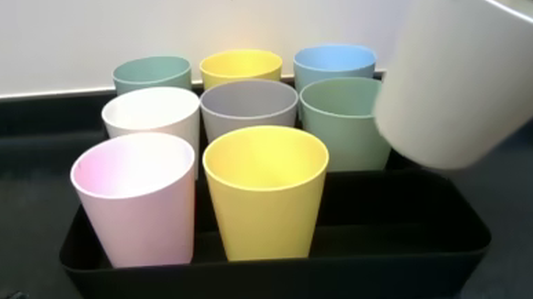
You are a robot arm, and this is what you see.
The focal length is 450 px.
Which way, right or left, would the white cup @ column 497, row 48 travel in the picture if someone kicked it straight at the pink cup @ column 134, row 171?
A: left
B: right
A
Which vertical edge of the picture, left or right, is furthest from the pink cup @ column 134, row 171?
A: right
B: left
A
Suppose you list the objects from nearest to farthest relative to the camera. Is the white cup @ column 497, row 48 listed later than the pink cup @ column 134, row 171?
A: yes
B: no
B
